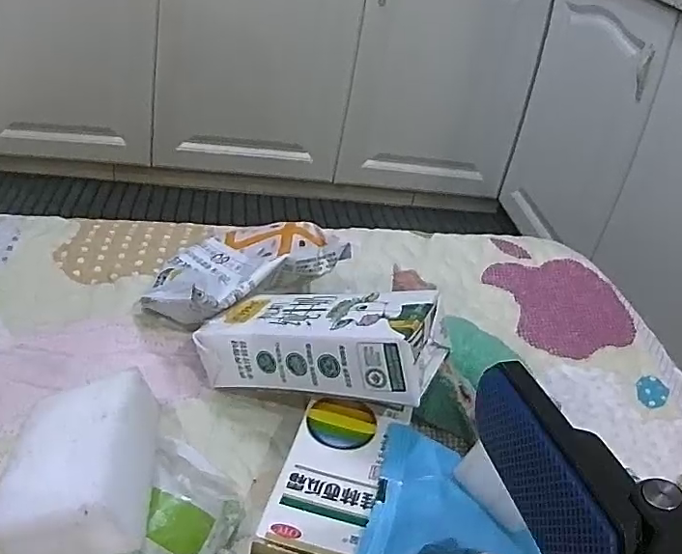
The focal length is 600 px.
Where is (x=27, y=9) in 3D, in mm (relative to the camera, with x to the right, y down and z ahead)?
(-681, -591, 1088)

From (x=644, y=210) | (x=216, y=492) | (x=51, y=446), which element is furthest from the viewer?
(x=644, y=210)

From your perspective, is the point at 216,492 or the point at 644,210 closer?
the point at 216,492

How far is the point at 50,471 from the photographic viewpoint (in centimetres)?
19.7

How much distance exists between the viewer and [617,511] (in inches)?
2.91

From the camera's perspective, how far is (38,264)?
1.178 ft

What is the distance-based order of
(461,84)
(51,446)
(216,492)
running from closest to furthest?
(51,446) → (216,492) → (461,84)

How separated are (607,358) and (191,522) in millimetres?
309

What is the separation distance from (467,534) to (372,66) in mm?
1250

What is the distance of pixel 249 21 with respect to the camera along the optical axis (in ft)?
3.971

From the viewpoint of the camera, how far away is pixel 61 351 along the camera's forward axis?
309 mm

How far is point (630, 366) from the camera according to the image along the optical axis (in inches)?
15.65

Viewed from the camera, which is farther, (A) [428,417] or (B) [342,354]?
(A) [428,417]

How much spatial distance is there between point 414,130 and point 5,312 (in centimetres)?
125.4

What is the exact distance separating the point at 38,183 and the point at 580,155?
1276 mm

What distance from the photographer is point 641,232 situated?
3.339ft

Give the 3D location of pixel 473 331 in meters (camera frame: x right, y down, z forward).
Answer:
(0.074, 0.031, 0.325)

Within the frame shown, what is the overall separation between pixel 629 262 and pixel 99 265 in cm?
99.0

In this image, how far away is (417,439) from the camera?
27.3 cm

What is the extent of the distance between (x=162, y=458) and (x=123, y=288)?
0.500ft

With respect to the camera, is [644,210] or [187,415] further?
[644,210]

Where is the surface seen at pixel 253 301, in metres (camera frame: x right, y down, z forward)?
(-0.047, 0.013, 0.317)

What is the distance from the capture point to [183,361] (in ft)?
1.071
